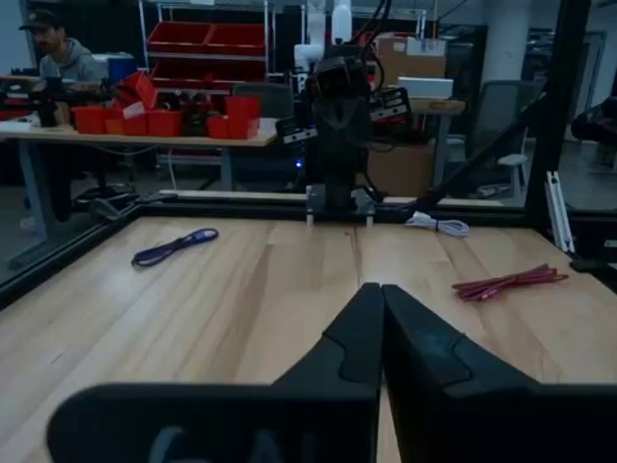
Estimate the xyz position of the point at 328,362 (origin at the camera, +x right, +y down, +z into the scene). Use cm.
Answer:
(0.3, 2.1, 6.5)

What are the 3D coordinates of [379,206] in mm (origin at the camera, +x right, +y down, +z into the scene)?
(138, -48, 789)

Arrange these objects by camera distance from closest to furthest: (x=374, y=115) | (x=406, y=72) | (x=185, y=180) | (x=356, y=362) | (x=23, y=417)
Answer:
(x=356, y=362) → (x=23, y=417) → (x=374, y=115) → (x=406, y=72) → (x=185, y=180)

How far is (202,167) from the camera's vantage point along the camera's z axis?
4.073 metres

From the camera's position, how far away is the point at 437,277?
1.800ft

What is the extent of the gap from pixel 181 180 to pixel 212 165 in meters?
0.316

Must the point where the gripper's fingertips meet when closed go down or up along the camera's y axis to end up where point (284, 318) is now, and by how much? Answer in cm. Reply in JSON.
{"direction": "down", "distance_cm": 7.5}

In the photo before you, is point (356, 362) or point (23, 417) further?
point (23, 417)

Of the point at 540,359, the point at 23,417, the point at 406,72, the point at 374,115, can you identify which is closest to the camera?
the point at 23,417

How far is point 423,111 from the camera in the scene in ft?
6.818

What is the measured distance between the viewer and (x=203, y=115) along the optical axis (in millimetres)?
2280

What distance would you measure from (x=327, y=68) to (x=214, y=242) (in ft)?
1.036

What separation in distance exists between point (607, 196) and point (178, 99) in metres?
3.771

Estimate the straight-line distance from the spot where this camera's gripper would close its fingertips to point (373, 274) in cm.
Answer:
45.8

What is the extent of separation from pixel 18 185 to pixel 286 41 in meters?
3.026

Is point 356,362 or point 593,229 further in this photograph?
point 593,229

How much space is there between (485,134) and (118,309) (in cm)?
256.9

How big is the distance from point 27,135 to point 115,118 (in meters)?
0.484

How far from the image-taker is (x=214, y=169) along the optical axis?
4030 mm

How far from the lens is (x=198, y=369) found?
0.377 m

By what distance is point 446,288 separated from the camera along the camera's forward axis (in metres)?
0.520

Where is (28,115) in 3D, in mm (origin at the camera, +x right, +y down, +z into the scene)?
(-1663, -696, 2650)

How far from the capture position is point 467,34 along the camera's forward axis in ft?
14.617

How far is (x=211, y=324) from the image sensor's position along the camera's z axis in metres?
0.445

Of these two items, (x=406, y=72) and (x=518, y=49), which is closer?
(x=406, y=72)

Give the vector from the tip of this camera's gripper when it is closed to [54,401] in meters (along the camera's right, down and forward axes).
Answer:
(-0.218, 0.113, 0.235)

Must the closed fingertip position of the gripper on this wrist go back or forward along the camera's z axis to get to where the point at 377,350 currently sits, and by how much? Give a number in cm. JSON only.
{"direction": "back", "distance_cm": 3.9}
